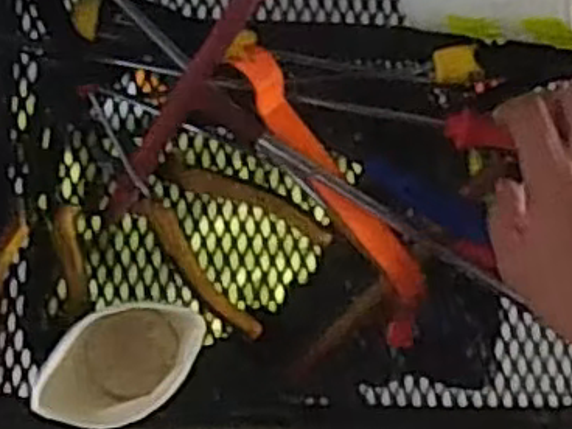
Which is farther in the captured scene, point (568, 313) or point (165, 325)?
point (165, 325)

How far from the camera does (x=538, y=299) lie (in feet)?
1.525

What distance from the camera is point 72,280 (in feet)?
1.806

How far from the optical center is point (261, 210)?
0.573 metres

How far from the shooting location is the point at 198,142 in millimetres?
573

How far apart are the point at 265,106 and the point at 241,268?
0.344 feet

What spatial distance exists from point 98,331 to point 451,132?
24.7 cm

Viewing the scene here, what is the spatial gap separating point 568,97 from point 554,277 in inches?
3.91

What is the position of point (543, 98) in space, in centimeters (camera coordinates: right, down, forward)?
(13.5, -6.1, 48.0)

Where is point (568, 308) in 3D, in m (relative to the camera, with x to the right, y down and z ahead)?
(0.138, 0.045, 0.454)

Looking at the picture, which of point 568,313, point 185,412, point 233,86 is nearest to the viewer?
point 568,313

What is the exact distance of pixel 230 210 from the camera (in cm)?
57.3

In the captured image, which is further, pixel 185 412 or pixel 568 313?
pixel 185 412

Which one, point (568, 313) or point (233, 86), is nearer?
point (568, 313)

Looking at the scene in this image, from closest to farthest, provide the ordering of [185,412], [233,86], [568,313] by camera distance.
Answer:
[568,313] → [233,86] → [185,412]

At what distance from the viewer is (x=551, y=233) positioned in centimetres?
45.6

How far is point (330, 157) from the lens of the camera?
555 millimetres

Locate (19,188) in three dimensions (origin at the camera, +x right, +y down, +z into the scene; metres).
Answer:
(-0.166, -0.016, 0.559)

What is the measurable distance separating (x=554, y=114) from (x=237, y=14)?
18.6 cm

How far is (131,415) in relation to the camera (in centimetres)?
48.7

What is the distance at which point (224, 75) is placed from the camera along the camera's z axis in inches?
21.19

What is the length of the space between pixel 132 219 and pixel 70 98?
0.087m

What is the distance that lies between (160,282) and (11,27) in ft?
0.618
